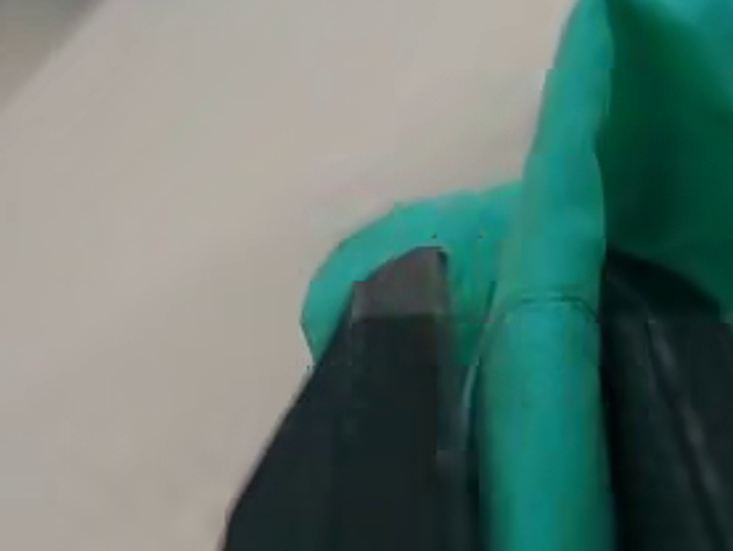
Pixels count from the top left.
estimated depth of the spot at (557,300) (cm):
7.3
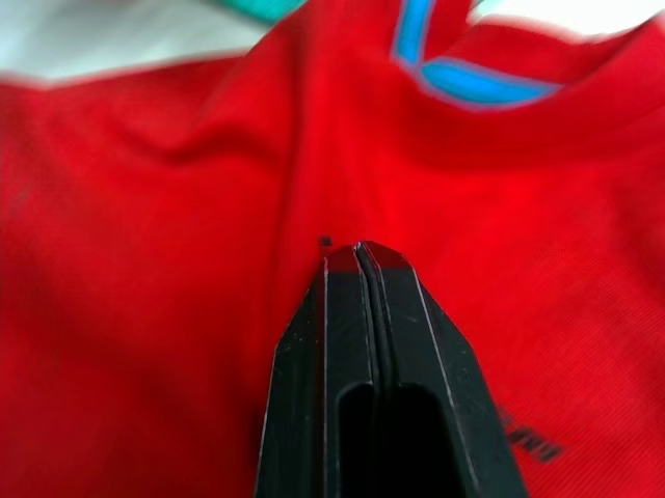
estimated depth of the spot at (468,305) (cm):
9.2
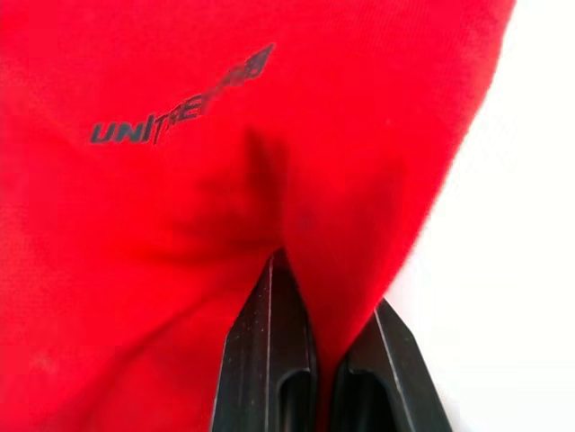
estimated depth of the spot at (123,47) (cm):
12.4
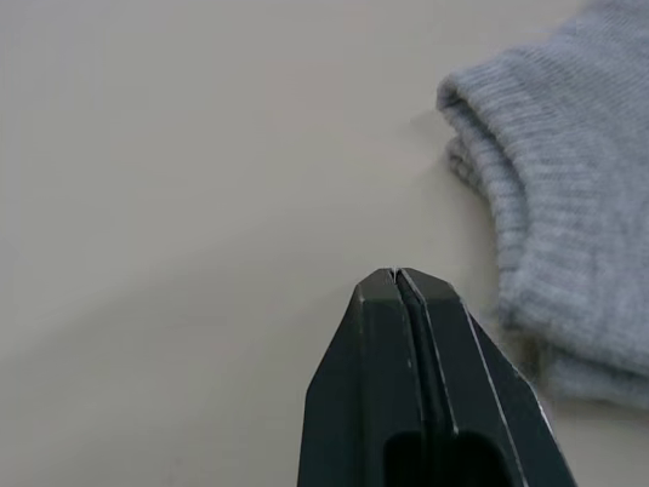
estimated depth of the spot at (608,53) (cm):
12.8
